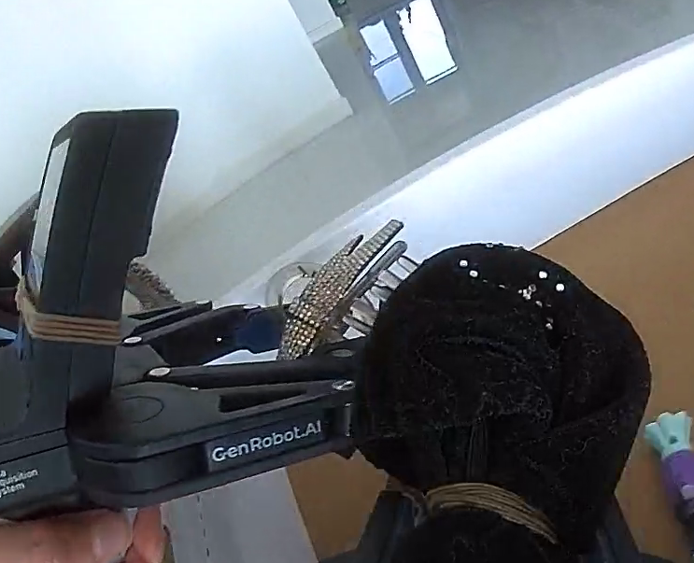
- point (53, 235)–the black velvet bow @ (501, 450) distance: 12 cm
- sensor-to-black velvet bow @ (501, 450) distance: 10 cm
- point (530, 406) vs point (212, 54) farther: point (212, 54)
